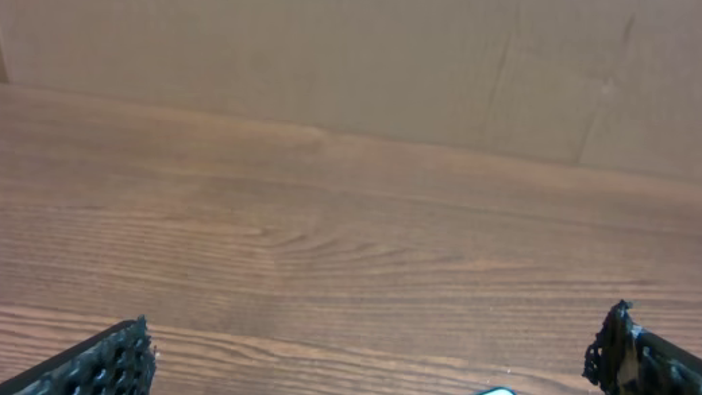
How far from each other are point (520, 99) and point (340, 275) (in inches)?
14.85

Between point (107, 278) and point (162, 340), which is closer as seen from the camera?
point (162, 340)

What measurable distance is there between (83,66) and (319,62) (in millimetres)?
322

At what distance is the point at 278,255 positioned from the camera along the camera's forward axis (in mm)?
371

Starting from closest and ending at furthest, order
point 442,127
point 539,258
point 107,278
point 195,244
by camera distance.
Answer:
1. point 107,278
2. point 195,244
3. point 539,258
4. point 442,127

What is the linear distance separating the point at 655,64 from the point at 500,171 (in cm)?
24.3

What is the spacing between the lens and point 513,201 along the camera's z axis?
1.637 ft

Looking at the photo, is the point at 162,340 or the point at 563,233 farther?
the point at 563,233

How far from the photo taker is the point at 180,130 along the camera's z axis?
1.813ft

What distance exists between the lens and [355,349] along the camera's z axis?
0.30 metres

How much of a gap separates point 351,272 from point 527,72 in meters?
0.38

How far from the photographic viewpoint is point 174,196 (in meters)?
0.43

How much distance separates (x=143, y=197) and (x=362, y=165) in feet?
0.79

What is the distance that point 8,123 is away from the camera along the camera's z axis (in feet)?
1.68

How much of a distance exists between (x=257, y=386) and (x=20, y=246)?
0.745ft

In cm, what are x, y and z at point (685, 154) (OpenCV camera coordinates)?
(47.4, -6.1, 60.3)

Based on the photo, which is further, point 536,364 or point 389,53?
point 389,53

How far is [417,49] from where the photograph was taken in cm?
55.7

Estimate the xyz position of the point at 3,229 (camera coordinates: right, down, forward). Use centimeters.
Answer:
(-28.0, 2.6, 35.8)

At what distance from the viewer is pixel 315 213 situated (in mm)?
429

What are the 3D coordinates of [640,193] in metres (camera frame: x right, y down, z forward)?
(0.379, -0.005, 0.560)

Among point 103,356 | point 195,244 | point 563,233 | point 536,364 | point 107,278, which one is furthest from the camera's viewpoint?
point 563,233

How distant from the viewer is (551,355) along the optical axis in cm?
31.2
